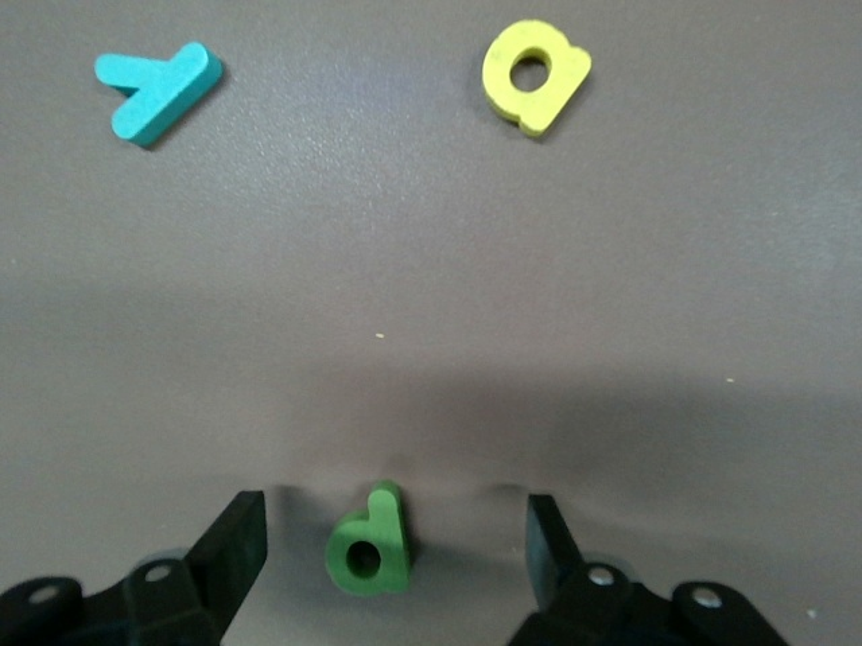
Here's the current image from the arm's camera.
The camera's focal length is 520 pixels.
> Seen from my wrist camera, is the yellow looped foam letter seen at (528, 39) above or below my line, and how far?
0.137 m up
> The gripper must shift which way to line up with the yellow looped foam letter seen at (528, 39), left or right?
Right
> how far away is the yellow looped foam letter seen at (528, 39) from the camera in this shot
0.137 m
